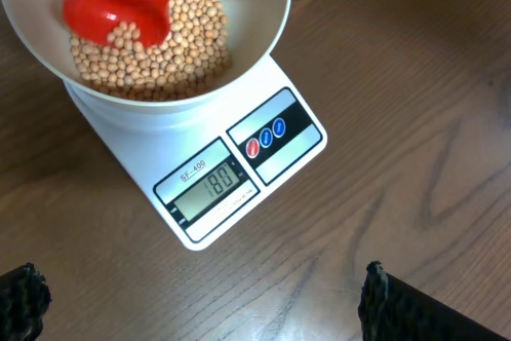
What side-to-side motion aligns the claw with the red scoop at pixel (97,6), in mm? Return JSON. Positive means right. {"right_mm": -72}
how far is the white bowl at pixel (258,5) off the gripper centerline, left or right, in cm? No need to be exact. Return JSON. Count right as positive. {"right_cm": 4}
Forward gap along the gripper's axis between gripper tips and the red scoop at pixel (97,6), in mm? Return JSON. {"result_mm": 174}
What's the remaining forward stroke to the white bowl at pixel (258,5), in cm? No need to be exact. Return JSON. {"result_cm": 18}
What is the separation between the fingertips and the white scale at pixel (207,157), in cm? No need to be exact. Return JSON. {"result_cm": 17}
